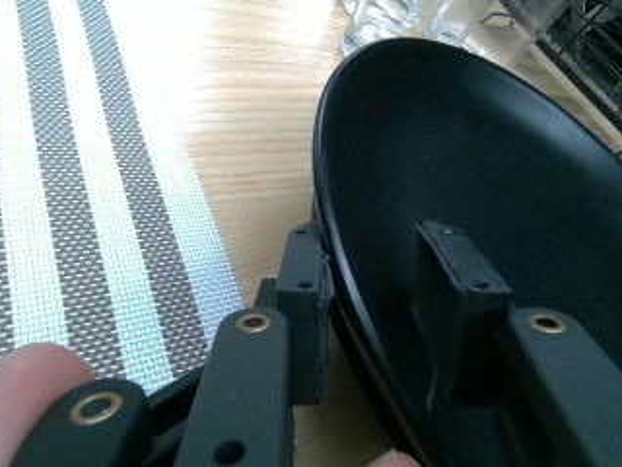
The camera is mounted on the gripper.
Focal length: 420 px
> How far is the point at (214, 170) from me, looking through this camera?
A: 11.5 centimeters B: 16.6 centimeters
B
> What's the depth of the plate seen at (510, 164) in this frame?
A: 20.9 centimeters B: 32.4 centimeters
A
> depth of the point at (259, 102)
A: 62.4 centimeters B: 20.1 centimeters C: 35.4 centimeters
B
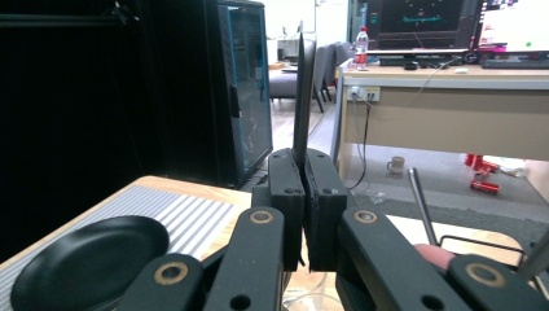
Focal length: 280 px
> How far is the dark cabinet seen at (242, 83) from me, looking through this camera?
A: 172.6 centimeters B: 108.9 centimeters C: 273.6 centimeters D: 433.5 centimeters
A
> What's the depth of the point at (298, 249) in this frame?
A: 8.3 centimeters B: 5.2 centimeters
A
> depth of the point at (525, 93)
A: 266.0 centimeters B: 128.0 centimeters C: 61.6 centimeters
B
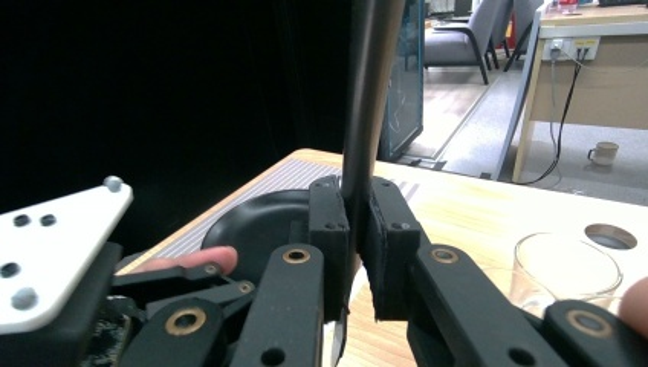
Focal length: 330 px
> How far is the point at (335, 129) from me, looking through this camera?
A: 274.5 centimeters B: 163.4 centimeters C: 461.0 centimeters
B
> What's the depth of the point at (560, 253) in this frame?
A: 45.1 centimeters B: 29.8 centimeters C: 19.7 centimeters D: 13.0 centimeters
B
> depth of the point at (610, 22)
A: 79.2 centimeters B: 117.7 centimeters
B
